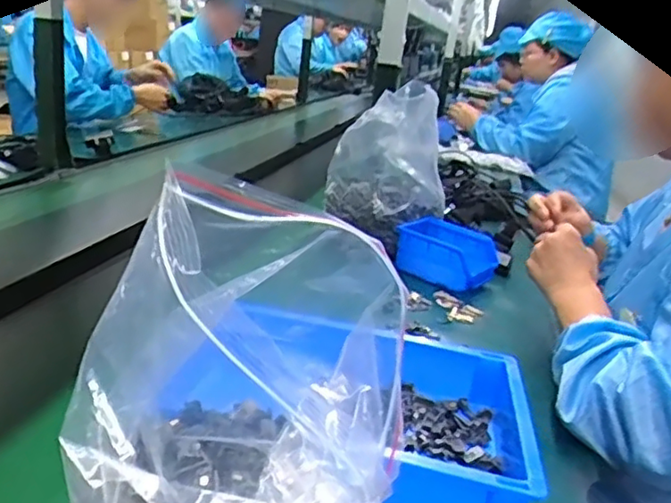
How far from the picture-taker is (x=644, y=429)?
0.567 m

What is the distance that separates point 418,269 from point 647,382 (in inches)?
18.32

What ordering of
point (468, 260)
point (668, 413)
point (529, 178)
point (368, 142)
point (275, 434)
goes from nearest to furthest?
point (275, 434) → point (668, 413) → point (468, 260) → point (368, 142) → point (529, 178)

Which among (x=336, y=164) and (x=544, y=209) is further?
(x=336, y=164)

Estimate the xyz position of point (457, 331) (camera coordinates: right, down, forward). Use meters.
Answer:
(0.166, 0.109, 0.876)

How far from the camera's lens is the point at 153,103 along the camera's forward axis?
6.951 ft

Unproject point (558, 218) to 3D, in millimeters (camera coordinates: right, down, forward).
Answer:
(278, -42, 800)

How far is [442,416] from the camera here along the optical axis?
23.83 inches

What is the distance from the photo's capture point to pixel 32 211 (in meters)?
1.301

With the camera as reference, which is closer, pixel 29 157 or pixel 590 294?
pixel 590 294

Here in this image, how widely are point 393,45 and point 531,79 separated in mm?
1554

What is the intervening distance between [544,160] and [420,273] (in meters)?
1.606

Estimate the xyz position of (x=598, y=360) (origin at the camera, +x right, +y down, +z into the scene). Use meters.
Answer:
(0.258, 0.107, 0.630)

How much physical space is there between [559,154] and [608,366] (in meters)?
1.815

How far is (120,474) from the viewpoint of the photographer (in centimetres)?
30.2

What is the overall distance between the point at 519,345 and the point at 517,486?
1.489 feet

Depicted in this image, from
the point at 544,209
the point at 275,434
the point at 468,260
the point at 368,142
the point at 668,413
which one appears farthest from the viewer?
the point at 368,142

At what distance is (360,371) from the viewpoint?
0.390 metres

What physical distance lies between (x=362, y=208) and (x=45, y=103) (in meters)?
0.746

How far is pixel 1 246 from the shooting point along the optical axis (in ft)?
4.318

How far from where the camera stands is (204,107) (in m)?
2.638

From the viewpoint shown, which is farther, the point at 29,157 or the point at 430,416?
the point at 29,157

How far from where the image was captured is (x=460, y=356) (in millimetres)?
644
